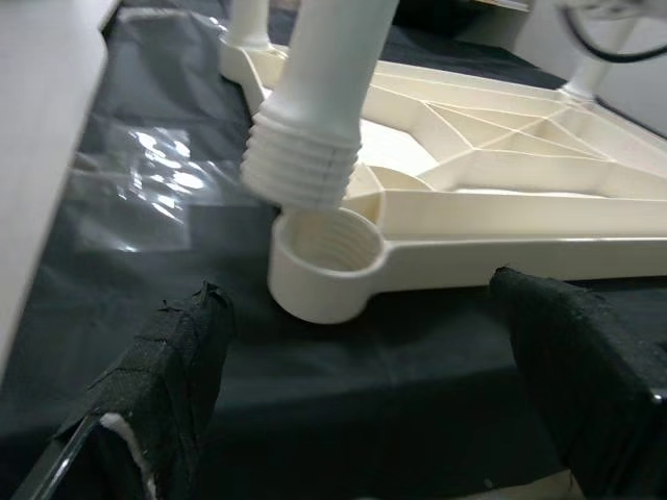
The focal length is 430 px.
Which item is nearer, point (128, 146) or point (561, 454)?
point (561, 454)

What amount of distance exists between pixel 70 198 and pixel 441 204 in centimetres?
19.2

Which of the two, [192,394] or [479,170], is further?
[479,170]

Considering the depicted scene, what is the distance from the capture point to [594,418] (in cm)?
6.8

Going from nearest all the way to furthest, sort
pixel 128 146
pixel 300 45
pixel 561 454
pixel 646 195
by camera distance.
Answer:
pixel 561 454 < pixel 300 45 < pixel 128 146 < pixel 646 195

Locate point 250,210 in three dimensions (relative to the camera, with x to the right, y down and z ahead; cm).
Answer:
(-4.8, -2.1, 23.5)

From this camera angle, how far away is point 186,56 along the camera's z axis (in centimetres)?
42.1

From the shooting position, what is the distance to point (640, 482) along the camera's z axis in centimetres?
6.1

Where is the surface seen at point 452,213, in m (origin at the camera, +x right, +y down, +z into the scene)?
(0.064, -0.019, 0.232)

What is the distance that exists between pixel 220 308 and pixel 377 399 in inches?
3.81

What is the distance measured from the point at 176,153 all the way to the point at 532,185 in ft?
0.920

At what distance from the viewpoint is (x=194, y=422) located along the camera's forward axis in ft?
0.248

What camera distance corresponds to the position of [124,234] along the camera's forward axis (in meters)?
0.198

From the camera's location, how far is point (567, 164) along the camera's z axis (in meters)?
0.355

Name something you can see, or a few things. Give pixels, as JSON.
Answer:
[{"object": "round threaded socket", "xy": [324, 258]}]

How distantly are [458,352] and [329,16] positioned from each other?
0.487 ft

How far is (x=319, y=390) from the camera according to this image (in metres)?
0.160

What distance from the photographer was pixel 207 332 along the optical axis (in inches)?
3.22
